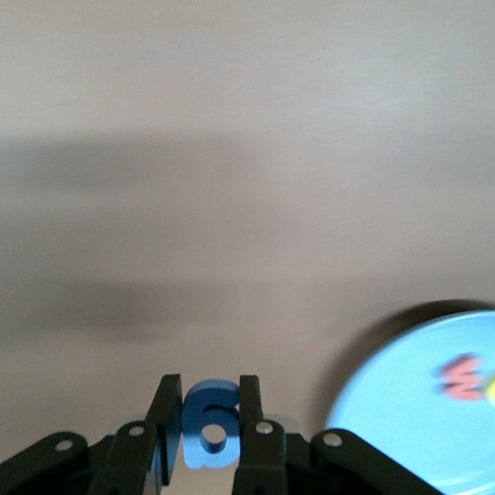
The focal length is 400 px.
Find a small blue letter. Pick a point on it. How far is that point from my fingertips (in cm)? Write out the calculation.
Where the fingertips would meet: pixel (210, 394), depth ~ 16.4 cm
Small blue letter: pixel (210, 421), depth ~ 14.9 cm
Forward = object depth - fingertip depth = 14.9 - 16.4 = -1.5 cm
Right of the fingertips ~ 0.1 cm
Down from the fingertips ~ 0.5 cm
Total distance = sqrt(forward**2 + right**2 + down**2) = sqrt((-1.5)**2 + 0.1**2 + 0.5**2) = 1.6 cm
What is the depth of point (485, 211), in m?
0.256
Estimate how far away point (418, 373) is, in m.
0.285
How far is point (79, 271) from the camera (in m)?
0.267
